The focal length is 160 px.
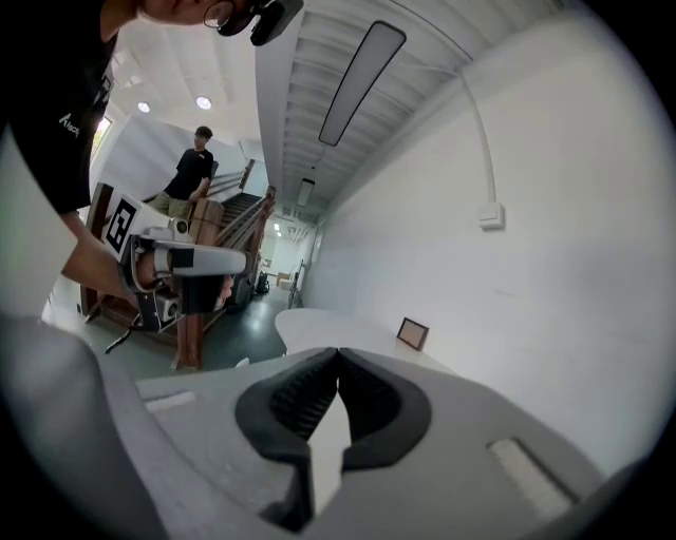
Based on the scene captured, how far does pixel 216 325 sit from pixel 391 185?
2641 millimetres

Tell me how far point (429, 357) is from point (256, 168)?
6.930 metres

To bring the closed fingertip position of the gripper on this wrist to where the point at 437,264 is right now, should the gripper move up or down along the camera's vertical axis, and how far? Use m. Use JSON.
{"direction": "up", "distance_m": 0.074}

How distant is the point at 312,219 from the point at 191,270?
4.733 m

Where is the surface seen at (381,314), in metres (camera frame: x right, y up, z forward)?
(0.292, -0.308, 1.013)

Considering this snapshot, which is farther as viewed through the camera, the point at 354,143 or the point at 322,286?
the point at 322,286

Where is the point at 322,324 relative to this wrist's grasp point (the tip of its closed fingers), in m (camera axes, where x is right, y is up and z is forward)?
(-0.071, -0.238, 0.694)

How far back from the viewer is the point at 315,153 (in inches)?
86.20

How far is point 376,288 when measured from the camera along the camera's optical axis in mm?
1151

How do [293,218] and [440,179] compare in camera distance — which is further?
[293,218]

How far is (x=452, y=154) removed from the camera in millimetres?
688

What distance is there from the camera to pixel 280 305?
11.527ft

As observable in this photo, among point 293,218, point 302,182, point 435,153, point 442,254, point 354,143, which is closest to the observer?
point 442,254

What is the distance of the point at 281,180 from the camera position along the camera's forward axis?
9.749 feet

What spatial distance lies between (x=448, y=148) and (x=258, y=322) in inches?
117.28

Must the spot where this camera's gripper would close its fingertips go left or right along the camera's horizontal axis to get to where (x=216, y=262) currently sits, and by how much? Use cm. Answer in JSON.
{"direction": "left", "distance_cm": 11.5}

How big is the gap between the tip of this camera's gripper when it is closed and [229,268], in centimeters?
12.4

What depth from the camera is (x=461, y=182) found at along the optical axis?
0.633m

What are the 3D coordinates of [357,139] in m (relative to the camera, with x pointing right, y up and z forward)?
(0.257, 1.676, 1.734)

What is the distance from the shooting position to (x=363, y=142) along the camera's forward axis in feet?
5.794

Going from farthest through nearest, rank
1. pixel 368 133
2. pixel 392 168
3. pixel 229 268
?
1. pixel 368 133
2. pixel 392 168
3. pixel 229 268

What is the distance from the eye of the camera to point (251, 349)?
5.172 feet

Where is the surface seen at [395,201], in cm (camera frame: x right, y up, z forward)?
(46.0, 53.1, 117.6)

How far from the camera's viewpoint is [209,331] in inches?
61.67

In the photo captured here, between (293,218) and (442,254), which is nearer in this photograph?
(442,254)

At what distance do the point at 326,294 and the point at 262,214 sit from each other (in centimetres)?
221.8

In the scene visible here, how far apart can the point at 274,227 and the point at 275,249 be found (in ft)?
2.299
